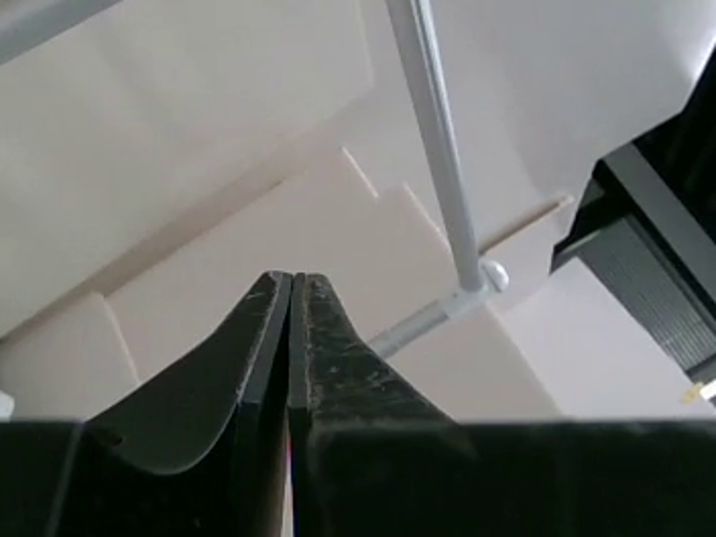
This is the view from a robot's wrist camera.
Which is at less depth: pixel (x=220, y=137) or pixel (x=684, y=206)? pixel (x=220, y=137)
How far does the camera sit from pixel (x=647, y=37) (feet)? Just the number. 4.0
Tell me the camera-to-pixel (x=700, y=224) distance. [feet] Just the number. 11.9
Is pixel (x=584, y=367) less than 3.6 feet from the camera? no
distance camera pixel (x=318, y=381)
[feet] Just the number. 0.3
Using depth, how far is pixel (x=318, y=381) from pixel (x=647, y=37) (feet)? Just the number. 4.1
